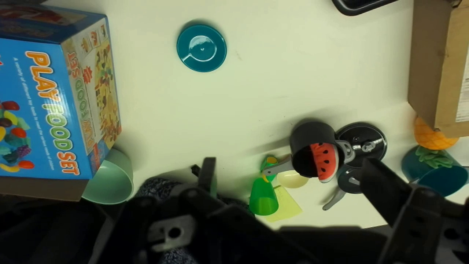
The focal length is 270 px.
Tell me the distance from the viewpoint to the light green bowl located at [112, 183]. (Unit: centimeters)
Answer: The light green bowl located at [112, 183] appears at a camera distance of 73.6 cm.
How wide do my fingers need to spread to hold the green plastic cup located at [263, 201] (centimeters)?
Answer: The width of the green plastic cup located at [263, 201] is 6.7 cm.
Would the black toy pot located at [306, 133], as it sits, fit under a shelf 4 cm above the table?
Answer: no
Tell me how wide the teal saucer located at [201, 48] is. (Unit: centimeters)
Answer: A gripper closing on the teal saucer located at [201, 48] needs an opening of about 9.6 cm.
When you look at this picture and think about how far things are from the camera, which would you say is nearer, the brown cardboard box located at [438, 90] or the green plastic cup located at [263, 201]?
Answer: Between the brown cardboard box located at [438, 90] and the green plastic cup located at [263, 201], the one that comes first in depth is the brown cardboard box.
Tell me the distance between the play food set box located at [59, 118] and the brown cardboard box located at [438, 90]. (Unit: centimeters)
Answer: Going straight from the play food set box located at [59, 118] to the brown cardboard box located at [438, 90] covers 65.1 cm.
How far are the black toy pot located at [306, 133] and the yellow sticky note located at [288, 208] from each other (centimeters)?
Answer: Between the black toy pot located at [306, 133] and the yellow sticky note located at [288, 208], the distance is 32.7 cm.
